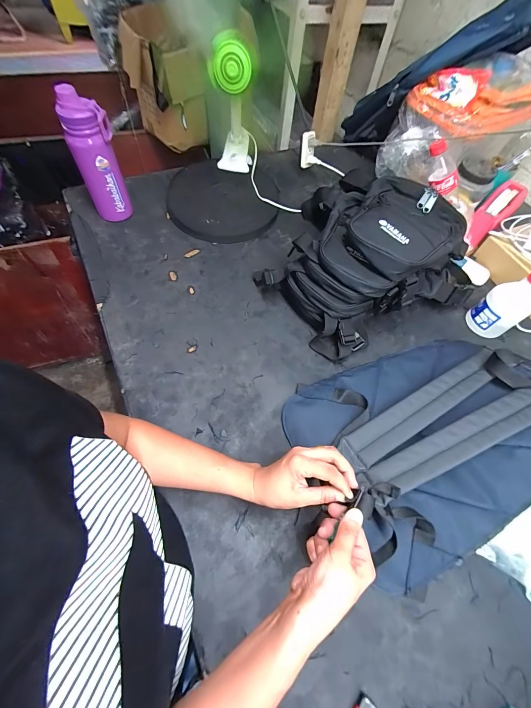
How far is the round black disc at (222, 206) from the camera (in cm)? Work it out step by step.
Edges: (166, 197), (278, 197)
Real span ≈ 28.4 cm
Span in pixels = 278 − 166 = 112 px
Focal length ≈ 290 px
Distance from the camera = focal length × real span ÷ span in pixels = 290 × 28.4 ÷ 112 = 73.5 cm
